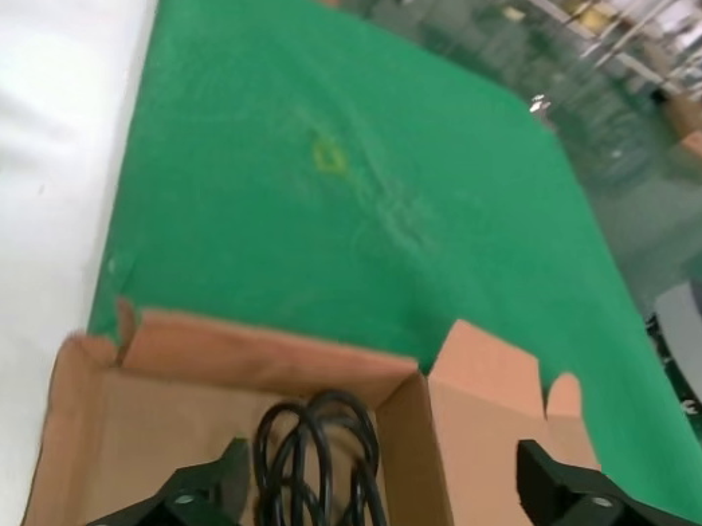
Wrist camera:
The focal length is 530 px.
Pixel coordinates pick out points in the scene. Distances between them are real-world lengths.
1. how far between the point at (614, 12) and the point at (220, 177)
458.0cm.
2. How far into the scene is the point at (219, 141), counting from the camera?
43.6cm.
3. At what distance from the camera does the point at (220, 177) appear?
41.5cm.
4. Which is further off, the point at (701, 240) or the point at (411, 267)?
The point at (701, 240).
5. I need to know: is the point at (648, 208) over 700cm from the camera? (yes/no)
No.
